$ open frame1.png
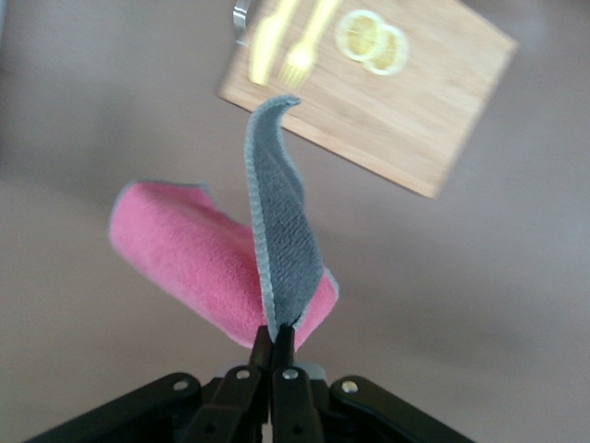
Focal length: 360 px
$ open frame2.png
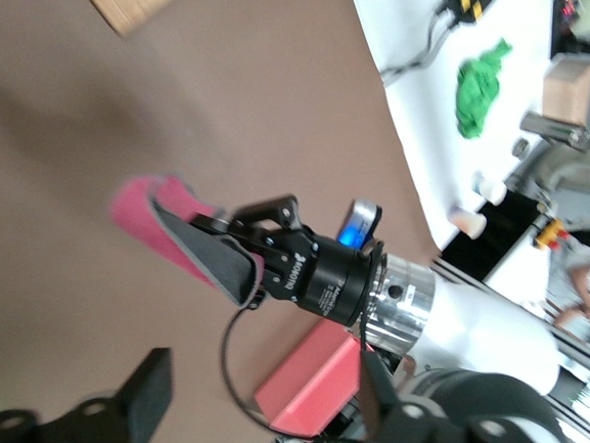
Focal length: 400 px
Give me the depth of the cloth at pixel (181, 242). 307 mm
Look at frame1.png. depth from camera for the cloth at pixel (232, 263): 176 mm
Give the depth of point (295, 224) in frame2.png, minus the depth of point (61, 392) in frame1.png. -158 mm
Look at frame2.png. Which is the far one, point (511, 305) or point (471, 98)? Point (471, 98)
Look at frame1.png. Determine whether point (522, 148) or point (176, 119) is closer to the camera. Point (176, 119)
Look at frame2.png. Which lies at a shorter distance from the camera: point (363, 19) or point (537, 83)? Point (363, 19)
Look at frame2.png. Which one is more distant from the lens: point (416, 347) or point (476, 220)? Point (476, 220)
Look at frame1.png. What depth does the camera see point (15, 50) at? 398 mm
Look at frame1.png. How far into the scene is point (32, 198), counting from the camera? 443 mm
